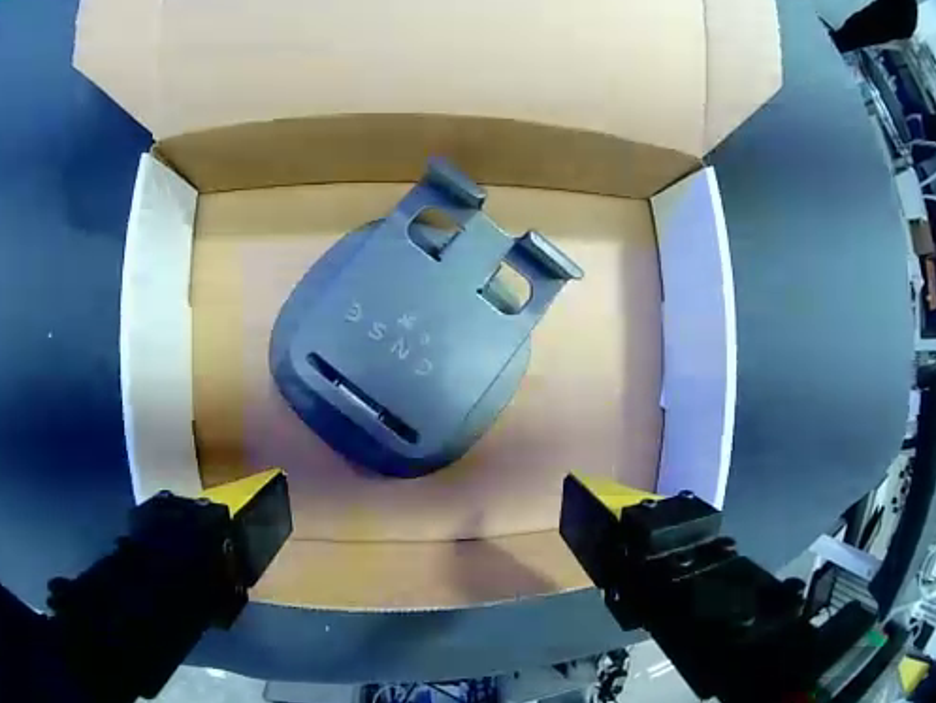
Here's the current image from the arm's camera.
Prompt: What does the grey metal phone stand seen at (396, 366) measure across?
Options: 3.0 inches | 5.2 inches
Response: 3.0 inches

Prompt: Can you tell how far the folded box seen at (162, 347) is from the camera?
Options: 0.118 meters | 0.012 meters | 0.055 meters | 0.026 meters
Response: 0.118 meters

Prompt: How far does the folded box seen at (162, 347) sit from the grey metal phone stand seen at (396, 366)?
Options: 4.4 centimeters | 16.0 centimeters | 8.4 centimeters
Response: 8.4 centimeters

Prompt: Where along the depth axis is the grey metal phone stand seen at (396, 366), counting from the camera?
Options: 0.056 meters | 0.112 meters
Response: 0.112 meters

